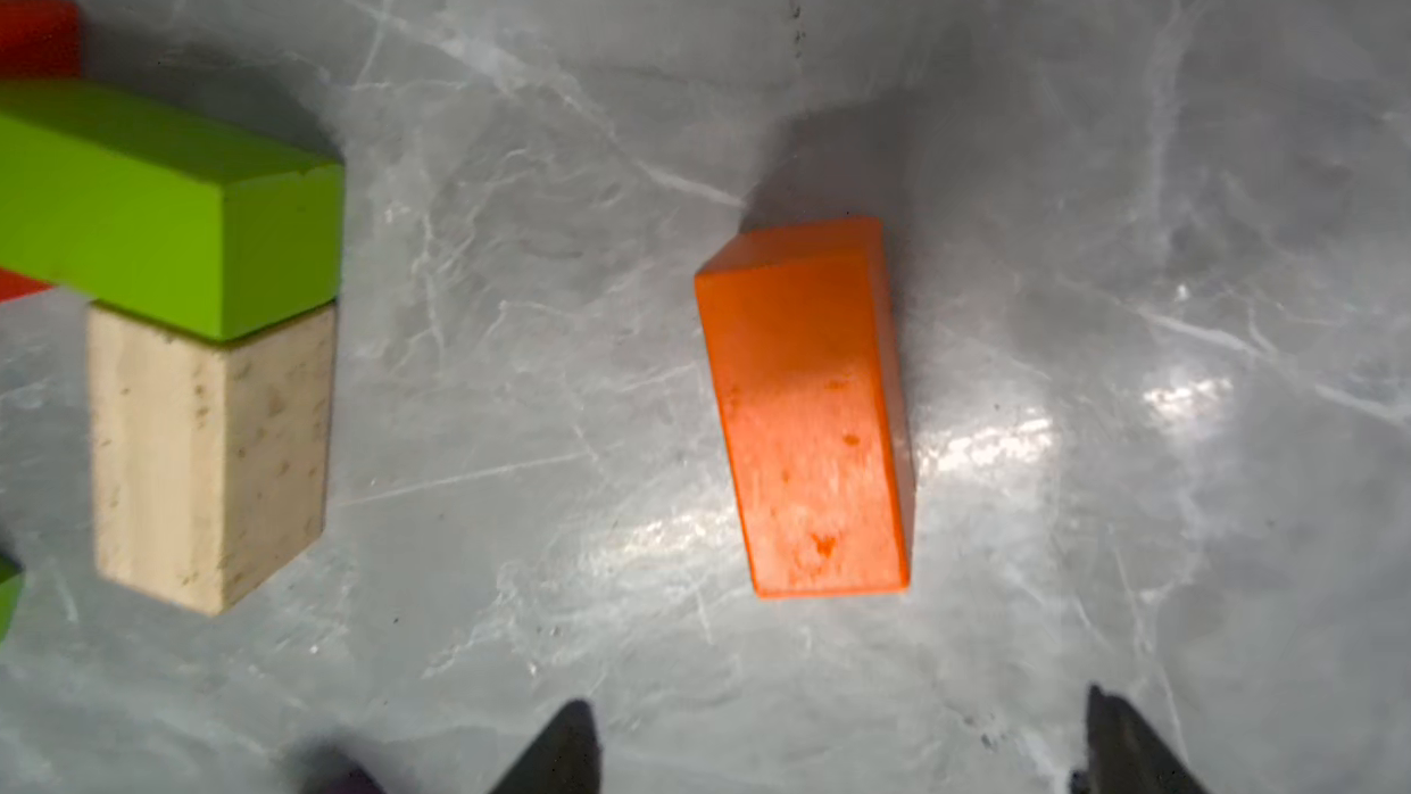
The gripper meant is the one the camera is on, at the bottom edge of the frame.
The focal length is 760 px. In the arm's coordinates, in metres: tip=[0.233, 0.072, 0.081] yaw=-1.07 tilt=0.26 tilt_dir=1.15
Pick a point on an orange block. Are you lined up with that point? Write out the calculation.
Orange block: at (805, 408)
Going straight down, the gripper lands at: (850, 544)
Offset right in the image ≈ -0.009 m
Offset up in the image ≈ 0.024 m
Image right, in the arm's axes = (cos(yaw), sin(yaw)) = (cos(-1.07), sin(-1.07)) = (0.480, -0.877)
Image up, in the arm's axes = (-sin(yaw), cos(yaw)) = (0.877, 0.480)
Move = offset right × image right + offset up × image up = -0.009 × (0.480, -0.877) + 0.024 × (0.877, 0.480) = (0.017, 0.019) m
New position = tip + move = (0.233, 0.072) + (0.017, 0.019) = (0.250, 0.091) m
Length of the move = √(0.017² + 0.019²) = 0.025 m
Lined up (within 0.02 m)? 0.025 ≥ 0.02, so no
